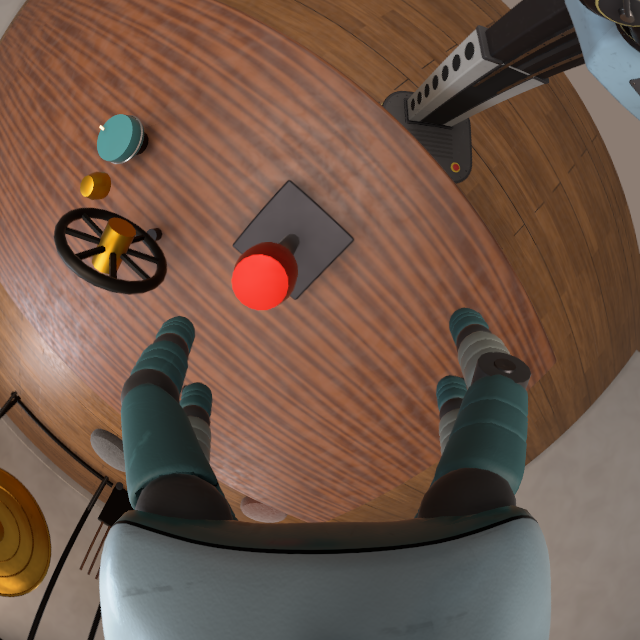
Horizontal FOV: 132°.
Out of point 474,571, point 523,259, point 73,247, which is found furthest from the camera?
point 523,259

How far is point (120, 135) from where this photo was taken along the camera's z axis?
0.431 meters

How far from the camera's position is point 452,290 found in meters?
0.702

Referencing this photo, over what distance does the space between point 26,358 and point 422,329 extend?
3.601m

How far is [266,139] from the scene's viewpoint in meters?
0.554

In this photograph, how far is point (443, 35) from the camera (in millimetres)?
890

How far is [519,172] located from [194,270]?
1.798 metres

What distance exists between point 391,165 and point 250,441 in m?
0.974

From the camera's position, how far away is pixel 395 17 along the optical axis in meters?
0.862

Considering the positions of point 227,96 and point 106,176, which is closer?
point 106,176

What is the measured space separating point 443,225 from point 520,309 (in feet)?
1.280

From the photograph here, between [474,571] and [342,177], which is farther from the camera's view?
[342,177]

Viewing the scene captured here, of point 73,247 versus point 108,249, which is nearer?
point 108,249

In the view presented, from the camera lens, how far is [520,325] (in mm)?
744

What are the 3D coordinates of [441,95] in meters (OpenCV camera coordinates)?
(0.395, -0.730, 0.637)

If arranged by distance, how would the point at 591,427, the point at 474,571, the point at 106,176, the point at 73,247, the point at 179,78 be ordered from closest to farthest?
the point at 474,571 < the point at 106,176 < the point at 179,78 < the point at 73,247 < the point at 591,427

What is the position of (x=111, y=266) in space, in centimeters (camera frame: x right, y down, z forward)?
(-39.5, -10.1, 41.9)

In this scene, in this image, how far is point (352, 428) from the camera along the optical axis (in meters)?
0.893

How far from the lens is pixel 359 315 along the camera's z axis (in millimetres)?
731

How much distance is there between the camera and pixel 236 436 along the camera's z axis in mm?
915

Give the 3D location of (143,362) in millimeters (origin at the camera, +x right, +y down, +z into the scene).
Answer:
(-57, 14, 77)

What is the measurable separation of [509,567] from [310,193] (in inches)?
26.65

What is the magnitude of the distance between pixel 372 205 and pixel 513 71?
0.555 metres
